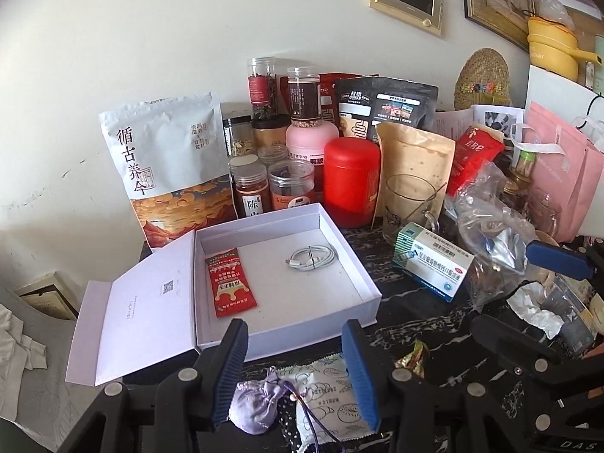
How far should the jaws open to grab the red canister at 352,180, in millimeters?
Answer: 98 millimeters
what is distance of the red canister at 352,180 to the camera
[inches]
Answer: 16.5 inches
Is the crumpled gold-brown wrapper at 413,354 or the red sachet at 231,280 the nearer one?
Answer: The crumpled gold-brown wrapper
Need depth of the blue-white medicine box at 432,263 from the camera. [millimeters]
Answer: 340 millimeters
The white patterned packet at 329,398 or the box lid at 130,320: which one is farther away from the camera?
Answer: The box lid
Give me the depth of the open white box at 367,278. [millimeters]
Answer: 326 millimeters
